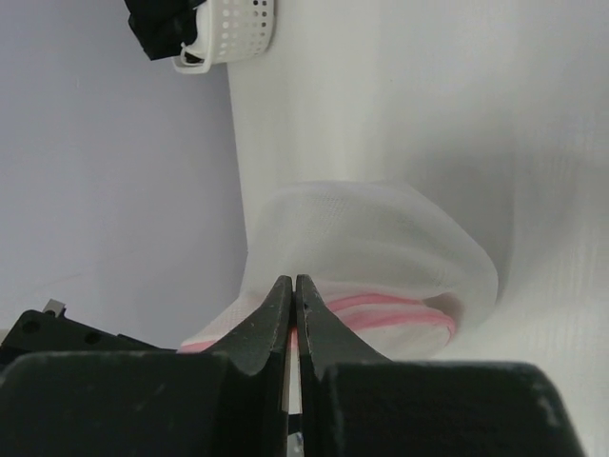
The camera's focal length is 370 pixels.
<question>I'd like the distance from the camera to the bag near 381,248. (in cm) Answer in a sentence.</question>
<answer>It's roughly 20.0 cm from the lens.</answer>
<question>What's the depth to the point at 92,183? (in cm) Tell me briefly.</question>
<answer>67.6 cm, roughly.</answer>
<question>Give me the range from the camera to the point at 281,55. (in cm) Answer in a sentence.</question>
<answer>The camera is 45.3 cm from the point at 281,55.</answer>
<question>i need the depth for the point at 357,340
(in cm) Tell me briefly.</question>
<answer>Maybe 8.4 cm.</answer>
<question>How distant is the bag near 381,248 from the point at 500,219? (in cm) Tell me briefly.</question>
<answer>Just about 7.5 cm.</answer>
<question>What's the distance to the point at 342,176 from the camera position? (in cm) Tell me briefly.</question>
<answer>Depth: 36.6 cm.</answer>
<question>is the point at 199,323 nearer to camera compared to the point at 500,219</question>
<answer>No.</answer>
